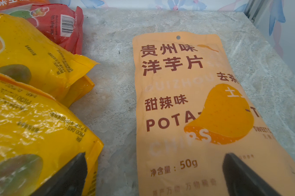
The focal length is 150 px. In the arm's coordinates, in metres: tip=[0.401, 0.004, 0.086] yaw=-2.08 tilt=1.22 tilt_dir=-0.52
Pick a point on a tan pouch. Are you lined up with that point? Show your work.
Tan pouch: at (194, 106)
Going straight down, the gripper lands at: (156, 175)
Offset right in the picture ≈ 0.041 m
Offset up in the picture ≈ 0.060 m
Picture right, in the arm's axes = (cos(yaw), sin(yaw)) = (cos(-2.08), sin(-2.08)) = (-0.487, -0.873)
Picture up, in the arm's axes = (-sin(yaw), cos(yaw)) = (0.873, -0.487)
Move = offset right · picture right + offset up · picture up = 0.041 · (-0.487, -0.873) + 0.060 · (0.873, -0.487) = (0.032, -0.065) m
Target = tip + move = (0.401, 0.004) + (0.032, -0.065) = (0.433, -0.061) m
Length of the move = √(0.032² + (-0.065)²) = 0.072 m
Lined up (within 0.02 m)? 0.072 ≥ 0.02, so no
